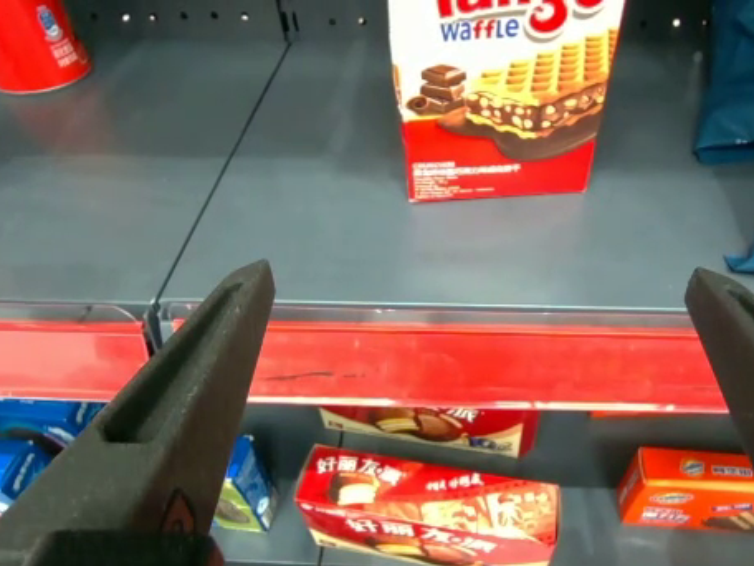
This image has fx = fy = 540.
**Question:** Regarding the picture, is the red snack box at 460,520 down or up from the wafer box at 501,60?
**Answer:** down

**Question:** In terms of distance from the camera, is the wafer box at 501,60 closer or farther than the red snack box at 460,520?
**Answer:** closer

**Question:** Without touching the camera, which way should the wafer box at 501,60 be moved sideways so that it's centred horizontally in the frame?
**Answer:** left

